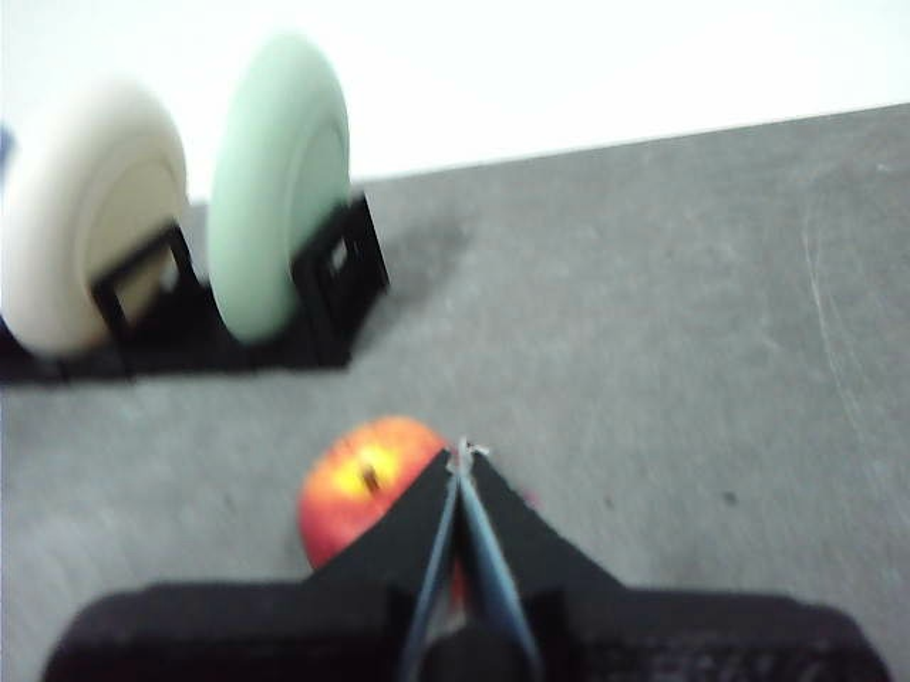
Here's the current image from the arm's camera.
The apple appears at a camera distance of 25.2 centimeters.
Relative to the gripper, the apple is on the left.
